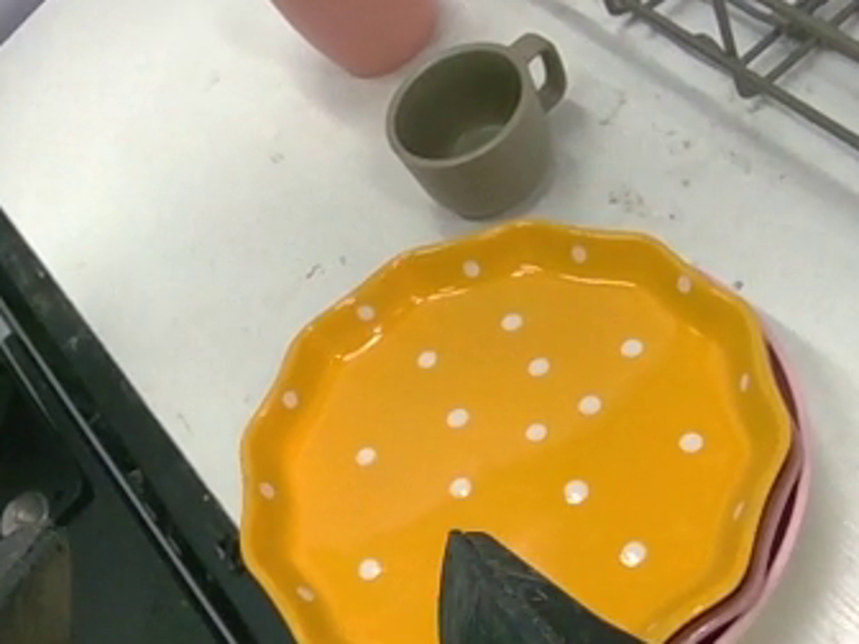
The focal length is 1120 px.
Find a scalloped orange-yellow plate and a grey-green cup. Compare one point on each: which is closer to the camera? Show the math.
Scalloped orange-yellow plate: at (525, 397), depth ≈ 41.4 cm
Grey-green cup: at (466, 113), depth ≈ 51.8 cm
Depths: 41.4 < 51.8
Answer: scalloped orange-yellow plate
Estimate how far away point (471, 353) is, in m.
0.434
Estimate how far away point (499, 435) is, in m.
0.410
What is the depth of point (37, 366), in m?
0.627
